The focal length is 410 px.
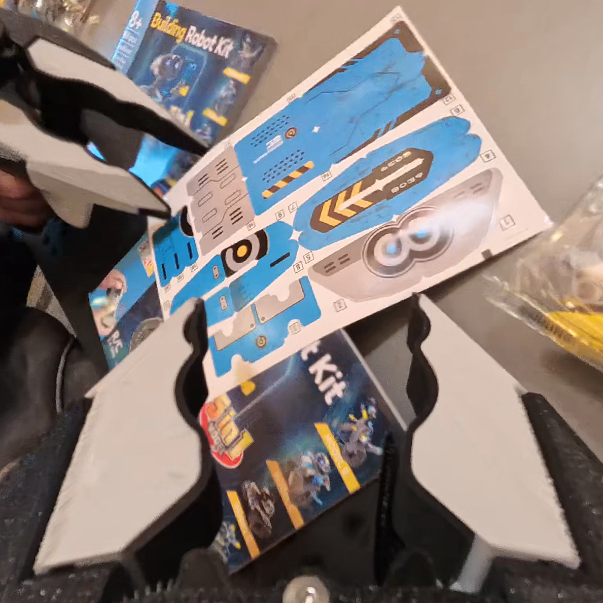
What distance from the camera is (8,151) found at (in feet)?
0.654

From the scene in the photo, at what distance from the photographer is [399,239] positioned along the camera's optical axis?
161mm

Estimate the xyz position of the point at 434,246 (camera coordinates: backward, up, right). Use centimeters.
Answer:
(-15.4, 2.0, 5.1)

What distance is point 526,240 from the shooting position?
0.140 meters

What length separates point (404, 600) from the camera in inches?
1.87

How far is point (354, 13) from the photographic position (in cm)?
21.3

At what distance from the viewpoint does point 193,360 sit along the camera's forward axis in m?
0.100

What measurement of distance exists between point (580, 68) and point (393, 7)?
0.309ft

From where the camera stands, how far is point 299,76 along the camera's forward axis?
22.8cm

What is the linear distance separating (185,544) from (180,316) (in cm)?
6.5

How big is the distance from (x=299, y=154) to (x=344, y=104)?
30 millimetres

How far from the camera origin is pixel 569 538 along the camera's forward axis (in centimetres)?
5.8

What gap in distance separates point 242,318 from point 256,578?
0.105 m

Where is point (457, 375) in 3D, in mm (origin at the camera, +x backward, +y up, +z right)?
(-93, -18, 37)

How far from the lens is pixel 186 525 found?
6.6cm

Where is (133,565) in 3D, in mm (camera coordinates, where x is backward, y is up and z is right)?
(-59, -40, -25)
